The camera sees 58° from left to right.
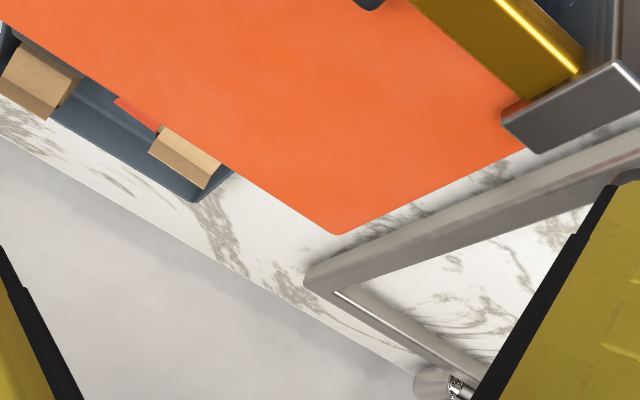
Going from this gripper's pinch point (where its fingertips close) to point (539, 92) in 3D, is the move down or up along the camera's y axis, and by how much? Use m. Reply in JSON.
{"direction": "up", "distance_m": 0.055}

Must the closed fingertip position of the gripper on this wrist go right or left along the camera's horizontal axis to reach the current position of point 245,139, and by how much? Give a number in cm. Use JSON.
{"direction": "left", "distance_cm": 3.8}

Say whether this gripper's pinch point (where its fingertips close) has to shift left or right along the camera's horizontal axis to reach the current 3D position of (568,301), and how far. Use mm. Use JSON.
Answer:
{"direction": "right", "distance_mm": 37}

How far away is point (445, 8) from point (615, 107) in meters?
0.073

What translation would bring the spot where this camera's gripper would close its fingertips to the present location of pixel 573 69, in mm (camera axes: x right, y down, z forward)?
(97, -62, 96)

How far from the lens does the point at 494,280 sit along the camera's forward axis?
2.018ft

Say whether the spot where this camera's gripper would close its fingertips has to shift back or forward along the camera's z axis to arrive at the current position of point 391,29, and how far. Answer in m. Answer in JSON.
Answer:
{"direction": "forward", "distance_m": 0.110}

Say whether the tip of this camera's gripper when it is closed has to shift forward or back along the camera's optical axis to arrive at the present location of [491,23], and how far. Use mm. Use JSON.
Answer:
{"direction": "forward", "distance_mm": 90}

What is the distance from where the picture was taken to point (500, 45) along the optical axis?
0.214m

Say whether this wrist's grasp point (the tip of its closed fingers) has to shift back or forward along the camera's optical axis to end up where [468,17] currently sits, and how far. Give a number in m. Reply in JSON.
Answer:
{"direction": "forward", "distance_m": 0.091}

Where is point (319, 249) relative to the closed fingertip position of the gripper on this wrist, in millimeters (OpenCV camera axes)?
(3, 45, 566)

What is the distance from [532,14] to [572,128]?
0.166 ft

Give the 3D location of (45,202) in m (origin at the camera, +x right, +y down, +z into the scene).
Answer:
(-0.369, 0.003, 0.777)

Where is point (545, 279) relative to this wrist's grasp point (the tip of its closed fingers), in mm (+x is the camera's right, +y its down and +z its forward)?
(36, -2, -33)

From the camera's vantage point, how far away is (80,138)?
2.130 ft

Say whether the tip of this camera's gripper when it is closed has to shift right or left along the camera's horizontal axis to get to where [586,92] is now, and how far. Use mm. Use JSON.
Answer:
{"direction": "right", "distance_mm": 101}

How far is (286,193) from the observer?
1.152 ft

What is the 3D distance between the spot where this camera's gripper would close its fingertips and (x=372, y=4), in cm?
11.8

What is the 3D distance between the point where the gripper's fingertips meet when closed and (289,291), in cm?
70.7

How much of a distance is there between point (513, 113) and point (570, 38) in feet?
0.115
